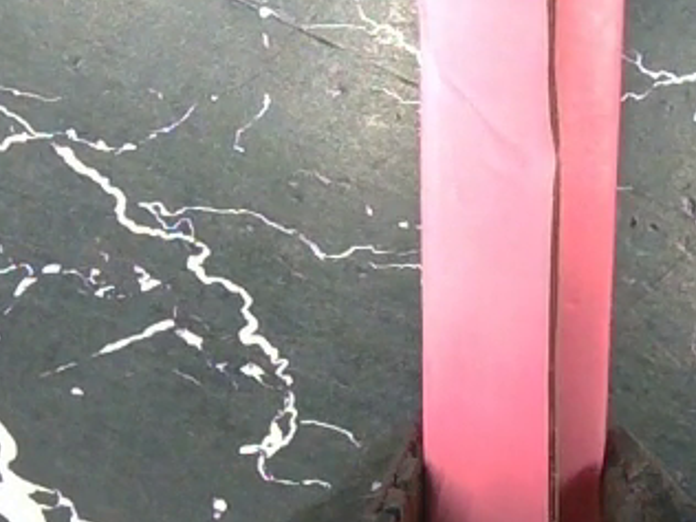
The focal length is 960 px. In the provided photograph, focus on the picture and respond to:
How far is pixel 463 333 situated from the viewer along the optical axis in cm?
11.7

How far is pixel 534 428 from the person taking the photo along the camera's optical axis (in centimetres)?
11.6

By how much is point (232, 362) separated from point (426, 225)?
4.01 inches

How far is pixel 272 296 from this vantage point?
20.8 centimetres

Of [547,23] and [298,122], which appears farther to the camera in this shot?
[298,122]

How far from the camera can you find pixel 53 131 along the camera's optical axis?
0.212m

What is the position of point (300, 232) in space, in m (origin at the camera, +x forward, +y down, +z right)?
(0.206, -0.006, -0.009)

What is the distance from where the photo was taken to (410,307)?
203 millimetres

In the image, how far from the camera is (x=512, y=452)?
0.117 metres

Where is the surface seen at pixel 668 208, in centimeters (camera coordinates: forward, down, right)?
(19.1, -1.1, 6.7)

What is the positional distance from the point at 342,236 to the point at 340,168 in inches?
0.56

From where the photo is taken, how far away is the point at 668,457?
0.197m

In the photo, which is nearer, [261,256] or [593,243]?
[593,243]

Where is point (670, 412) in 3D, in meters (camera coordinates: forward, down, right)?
(0.196, 0.033, 0.070)

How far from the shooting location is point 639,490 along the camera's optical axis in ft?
0.344

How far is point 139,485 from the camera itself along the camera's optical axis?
0.718 ft

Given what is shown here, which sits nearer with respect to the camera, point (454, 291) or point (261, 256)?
point (454, 291)

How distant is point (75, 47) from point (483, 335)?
12.7 centimetres

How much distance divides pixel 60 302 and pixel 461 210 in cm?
12.6

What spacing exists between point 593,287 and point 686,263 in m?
0.083

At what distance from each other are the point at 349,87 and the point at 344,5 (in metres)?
0.016
